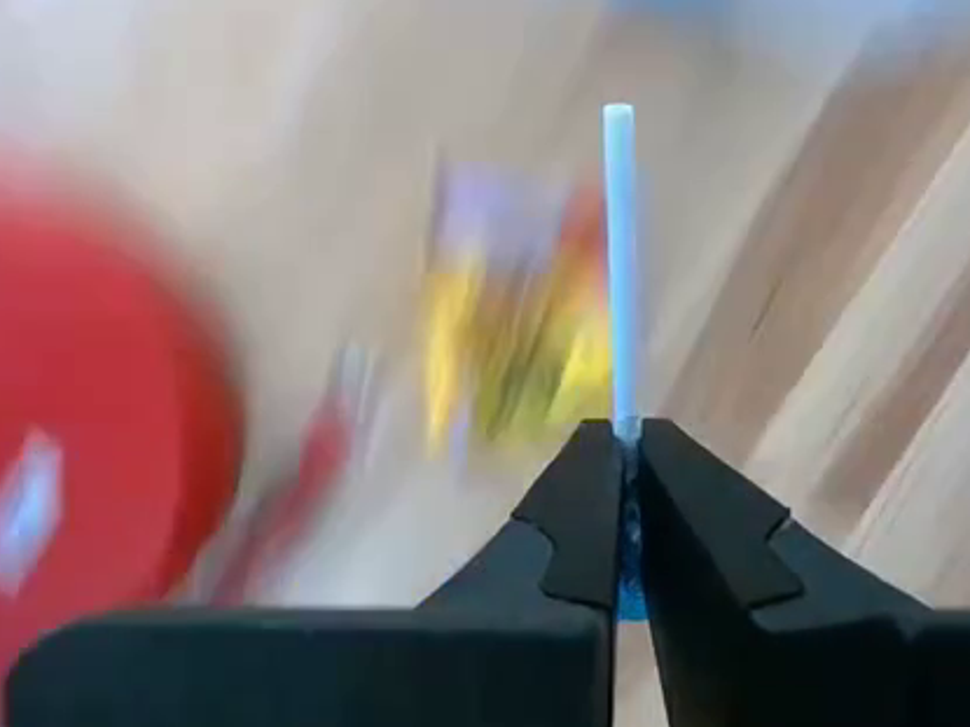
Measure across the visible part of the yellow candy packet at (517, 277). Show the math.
Actual span ≈ 8.0 cm
Edge pixels: (517, 178), (517, 442)
Span in pixels = 442 - 178 = 264 px
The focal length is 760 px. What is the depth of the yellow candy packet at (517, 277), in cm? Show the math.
Distance = focal length · actual span / span in pixels = 760 · 8.0 / 264 = 23.0 cm
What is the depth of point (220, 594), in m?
0.223
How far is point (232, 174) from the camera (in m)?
0.219
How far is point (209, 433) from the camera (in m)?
0.204
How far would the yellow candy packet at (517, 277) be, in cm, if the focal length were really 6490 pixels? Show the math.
Distance = focal length · actual span / span in pixels = 6490 · 8.0 / 264 = 196.7 cm
